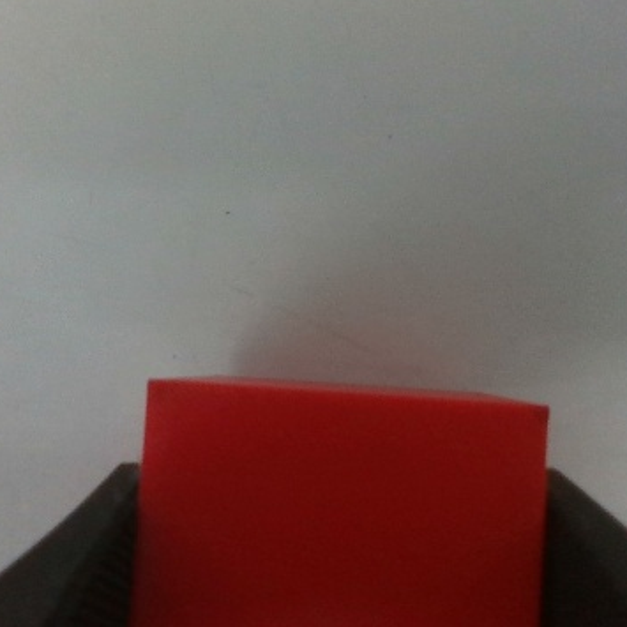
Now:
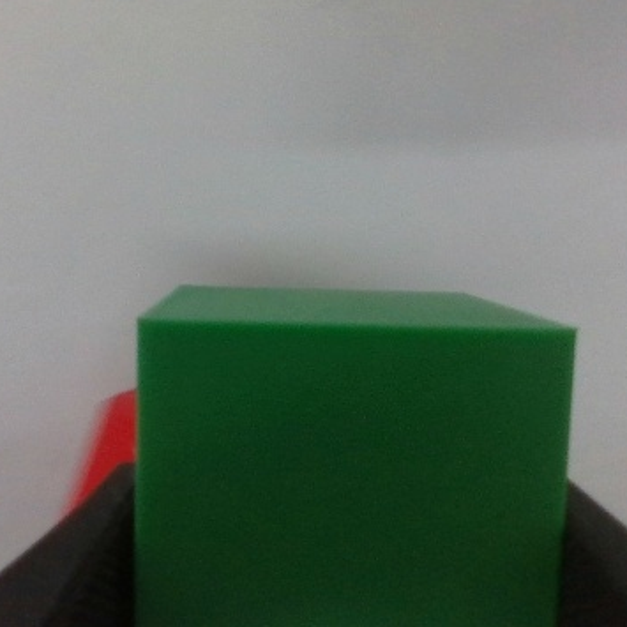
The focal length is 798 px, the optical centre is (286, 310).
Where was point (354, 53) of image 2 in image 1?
out of view
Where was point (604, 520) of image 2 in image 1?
on the gripper
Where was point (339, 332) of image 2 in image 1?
moved
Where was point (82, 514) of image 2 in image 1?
on the gripper
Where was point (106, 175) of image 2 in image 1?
[186, 63]
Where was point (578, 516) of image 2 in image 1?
on the gripper
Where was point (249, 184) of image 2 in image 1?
[402, 92]
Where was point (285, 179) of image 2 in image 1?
[457, 87]
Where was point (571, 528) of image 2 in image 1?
on the gripper
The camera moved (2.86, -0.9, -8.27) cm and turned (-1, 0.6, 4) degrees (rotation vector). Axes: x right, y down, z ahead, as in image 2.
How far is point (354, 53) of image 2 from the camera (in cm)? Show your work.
Same point in image 1: out of view, so can't triangulate
Depth ≈ 23.6 cm
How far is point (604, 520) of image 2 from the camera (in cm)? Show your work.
Same point in image 1: it moves with the camera, so can't triangulate
Depth ≈ 9.9 cm
